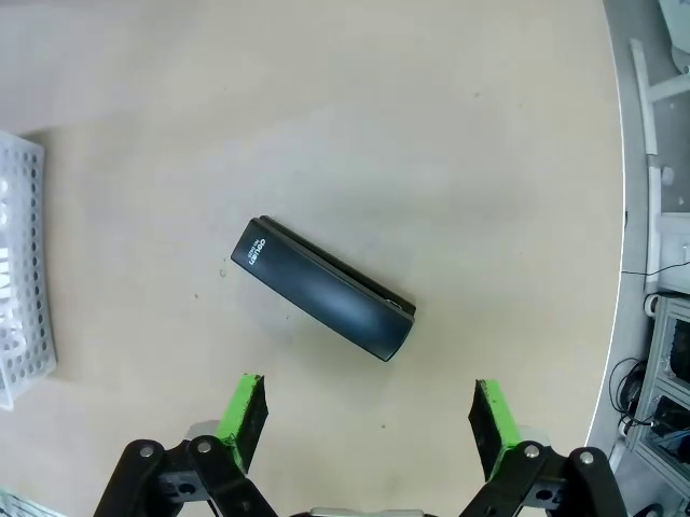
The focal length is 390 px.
[request] is pixel (x=299, y=79) more distant from the lens than pixel (x=333, y=492)
[reply] no
[request] If you measured straight from pixel (x=608, y=35) to pixel (x=176, y=263) with a ruler, what would you get, in cm?
[reply] The segment joining pixel (x=608, y=35) and pixel (x=176, y=263) has a length of 38.6 centimeters.
[request] What's the distance from my viewpoint to pixel (x=608, y=35), in cm?
[reply] Measured from the camera, pixel (x=608, y=35) is 22.8 centimeters away.
[request] depth from camera for pixel (x=217, y=121)
Answer in cm.
[reply] The camera's distance to pixel (x=217, y=121) comes out to 24.6 centimeters.
[request] distance from camera to pixel (x=509, y=393), in cm?
[reply] The estimated depth of pixel (x=509, y=393) from the camera is 26.5 centimeters.
[request] From the camera, how far is pixel (x=340, y=221), in cm?
[reply] Relative to the camera, pixel (x=340, y=221) sits at a depth of 25.3 centimeters.
[request] Estimate the distance from the camera to pixel (x=176, y=263). Answer in cm.
[reply] Along the camera's viewing axis, pixel (x=176, y=263) is 25.9 centimeters out.
